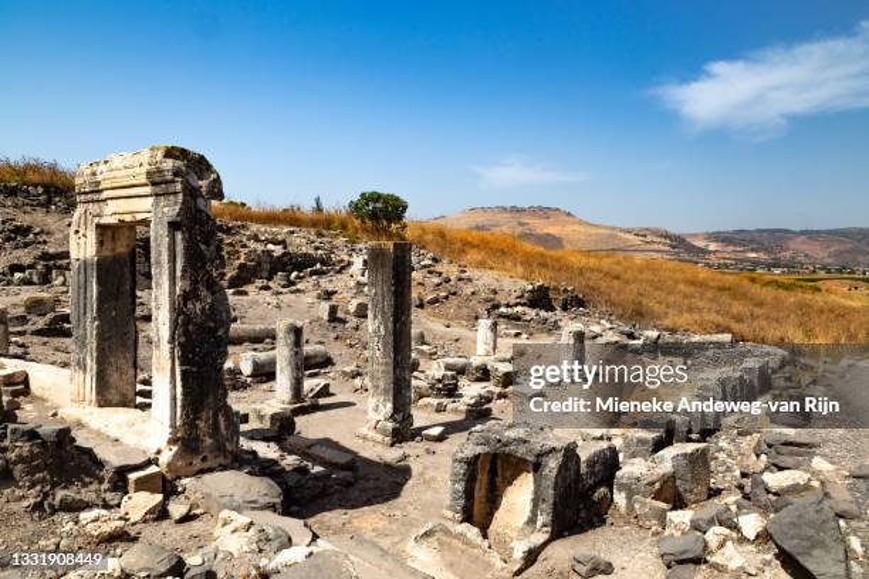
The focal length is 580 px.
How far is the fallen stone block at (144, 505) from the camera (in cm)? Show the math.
Edges: (120, 507), (163, 507)
Actual size: about 39.4 cm
Size in pixels = 163 - 120 = 43 px
Distance from the camera = focal length * actual size / size in pixels = 580 * 39.4 / 43 = 531.4 cm
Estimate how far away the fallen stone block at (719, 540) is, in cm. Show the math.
Edges: (706, 551), (733, 532)
Actual size: about 31.2 cm
Size in pixels = sqrt((733 - 706)^2 + (551 - 532)^2) = 33 px
Distance from the camera = focal length * actual size / size in pixels = 580 * 31.2 / 33 = 548.4 cm
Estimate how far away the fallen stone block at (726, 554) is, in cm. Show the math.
Edges: (710, 564), (735, 544)
Actual size: about 29.0 cm
Size in pixels = sqrt((735 - 710)^2 + (564 - 544)^2) = 32 px
Distance from the camera = focal length * actual size / size in pixels = 580 * 29.0 / 32 = 525.6 cm
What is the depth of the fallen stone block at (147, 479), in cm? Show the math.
Edges: (127, 479), (164, 479)
Actual size: about 35.6 cm
Size in pixels = 164 - 127 = 37 px
Distance from the camera = focal length * actual size / size in pixels = 580 * 35.6 / 37 = 558.1 cm
